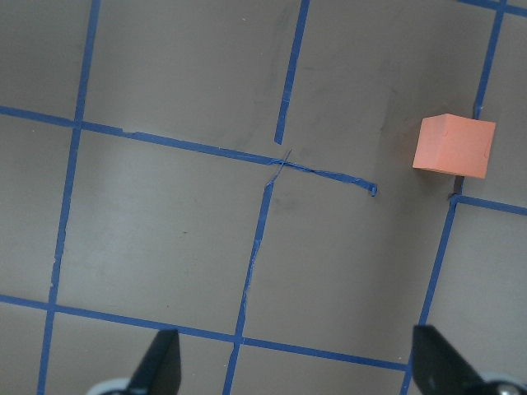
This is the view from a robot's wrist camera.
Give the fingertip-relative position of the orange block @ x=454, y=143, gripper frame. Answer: right: 7.7 in, up: 3.6 in, forward: 10.9 in
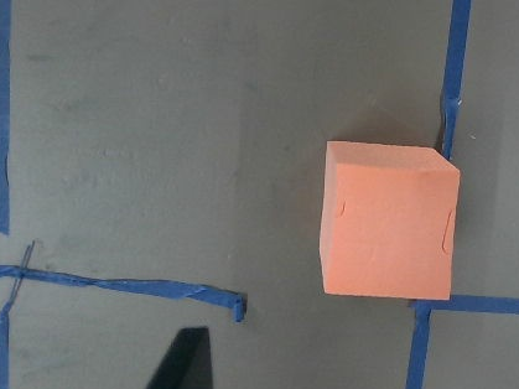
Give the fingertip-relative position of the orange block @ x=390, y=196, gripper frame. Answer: right: 0.4 in, up: 0.7 in, forward: 4.1 in
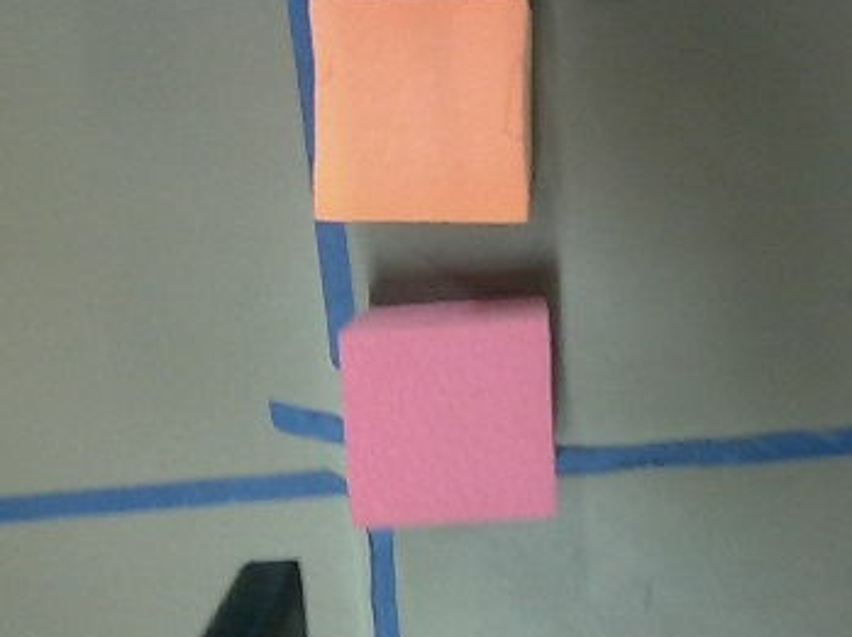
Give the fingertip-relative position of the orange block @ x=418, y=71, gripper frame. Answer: left: 2.2 in, up: 2.6 in, forward: 6.5 in
